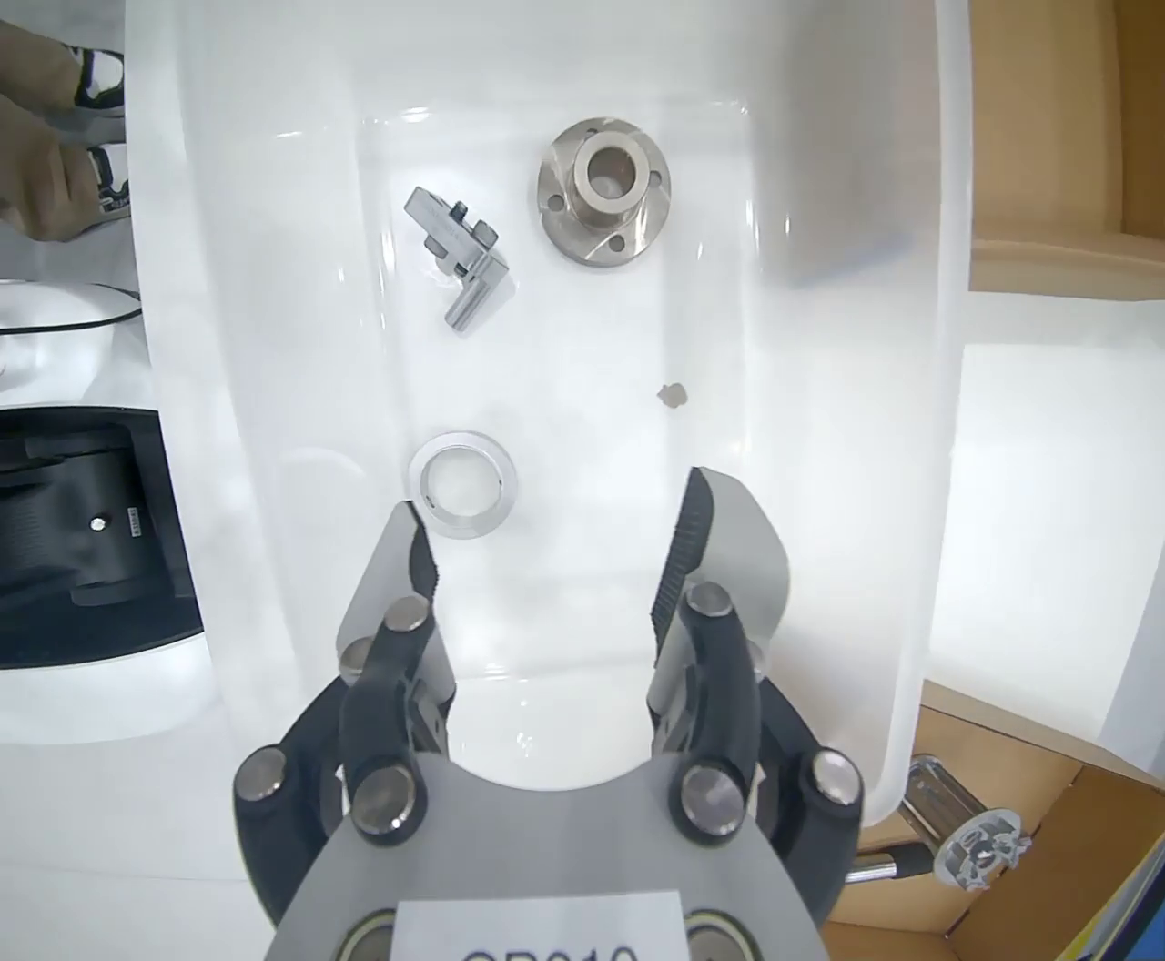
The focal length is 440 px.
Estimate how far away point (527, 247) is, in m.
0.191
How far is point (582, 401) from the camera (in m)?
0.206
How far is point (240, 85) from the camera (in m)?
0.171
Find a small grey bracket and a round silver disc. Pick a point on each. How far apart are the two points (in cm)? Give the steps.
Small grey bracket: pixel (462, 251), depth ≈ 17.5 cm
Round silver disc: pixel (621, 178), depth ≈ 17.0 cm
Difference in the image plane ≈ 7.0 cm
Depth difference = 17.5 - 17.0 = 0.5 cm
Total distance = √(difference in the image plane² + depth difference²) = √(7.0² + 0.5²) = 7.0 cm
